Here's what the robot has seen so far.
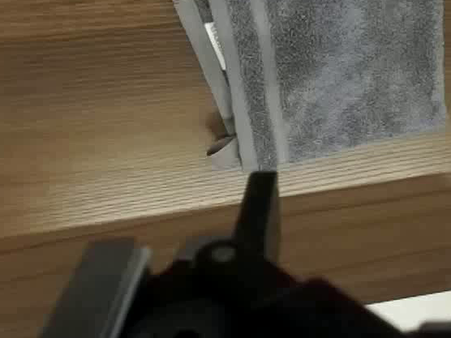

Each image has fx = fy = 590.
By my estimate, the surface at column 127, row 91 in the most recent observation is 18.6 in from the camera.
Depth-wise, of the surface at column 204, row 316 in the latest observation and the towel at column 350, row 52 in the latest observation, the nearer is the surface at column 204, row 316 in the latest observation.
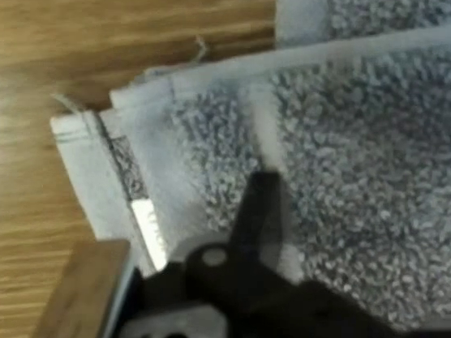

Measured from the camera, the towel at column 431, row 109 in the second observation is 5.6 in away.
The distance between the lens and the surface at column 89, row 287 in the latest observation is 4.3 in.
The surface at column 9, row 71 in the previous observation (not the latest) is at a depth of 18.2 in.
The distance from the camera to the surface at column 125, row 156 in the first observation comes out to 20.0 in.
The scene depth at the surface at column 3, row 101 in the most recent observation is 7.1 in.
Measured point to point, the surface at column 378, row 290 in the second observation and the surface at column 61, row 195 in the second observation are 3.8 in apart.
